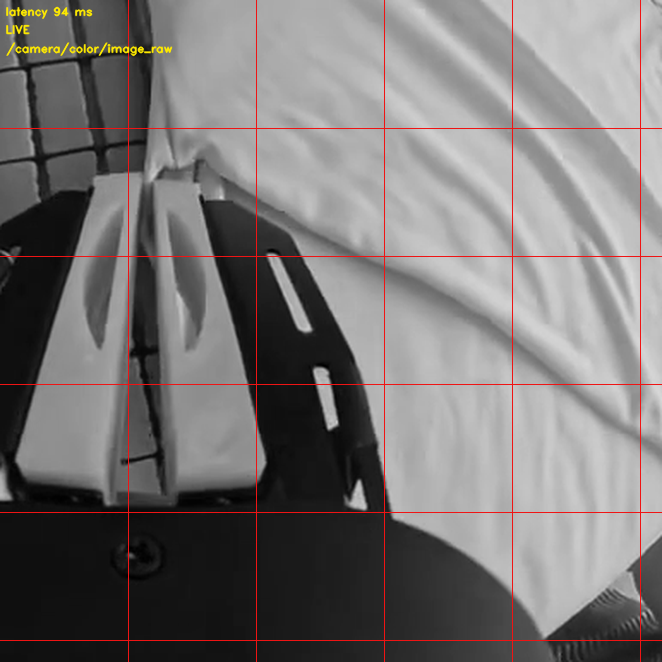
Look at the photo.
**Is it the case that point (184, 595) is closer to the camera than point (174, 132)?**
yep

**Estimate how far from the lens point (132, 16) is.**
17 centimeters

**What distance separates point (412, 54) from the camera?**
23 centimeters

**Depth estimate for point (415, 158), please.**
24 centimeters

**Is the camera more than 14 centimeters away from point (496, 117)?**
yep

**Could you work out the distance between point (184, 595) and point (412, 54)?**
26 centimeters

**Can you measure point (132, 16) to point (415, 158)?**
15 centimeters

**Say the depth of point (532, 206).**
27 centimeters

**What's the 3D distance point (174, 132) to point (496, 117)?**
18 centimeters

